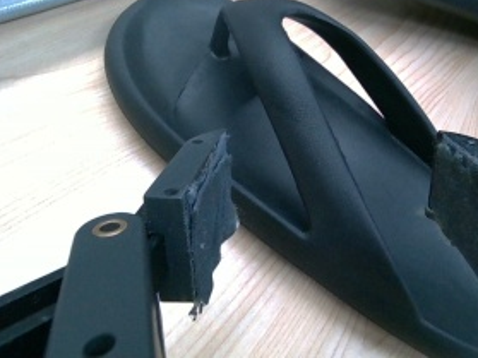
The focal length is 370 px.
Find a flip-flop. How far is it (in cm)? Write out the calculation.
Position in the image: (208, 69)
Endpoints: (274, 249), (406, 93)
Size in pixels = √((406 - 274)² + (249 - 93)²) = 204 px
Actual size ≈ 10.9 cm
Distance from the camera = focal length × actual size / size in pixels = 370 × 10.9 / 204 = 19.8 cm
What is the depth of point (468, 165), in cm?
8.9
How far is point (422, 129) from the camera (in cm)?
20.6
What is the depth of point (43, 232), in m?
0.157
